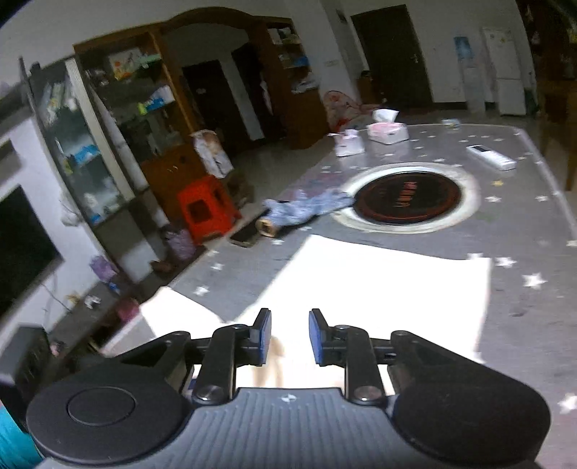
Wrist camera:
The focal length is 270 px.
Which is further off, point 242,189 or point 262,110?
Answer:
point 262,110
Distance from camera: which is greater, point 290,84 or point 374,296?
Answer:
point 290,84
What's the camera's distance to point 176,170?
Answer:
2.13 metres
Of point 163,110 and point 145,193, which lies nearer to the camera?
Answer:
point 145,193
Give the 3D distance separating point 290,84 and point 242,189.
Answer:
2.05 metres
